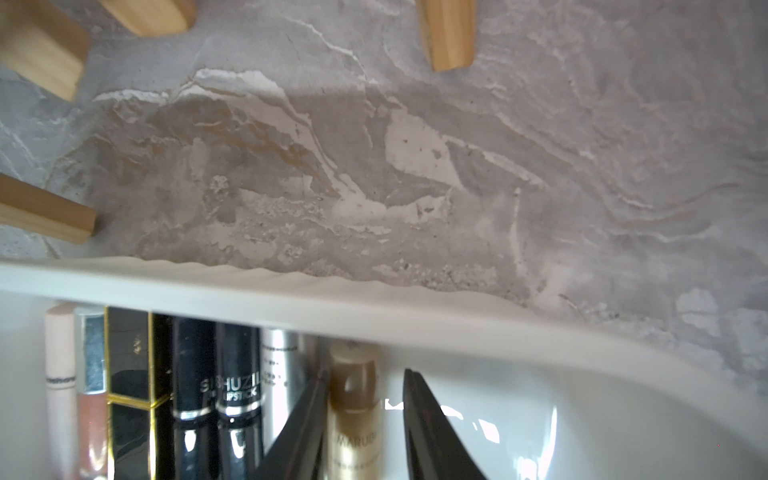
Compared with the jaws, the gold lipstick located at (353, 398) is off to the left.
